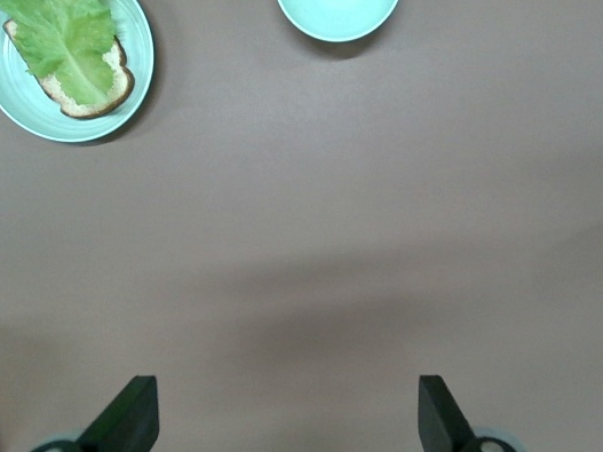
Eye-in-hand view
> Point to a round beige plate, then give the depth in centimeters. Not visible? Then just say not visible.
not visible
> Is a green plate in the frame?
yep
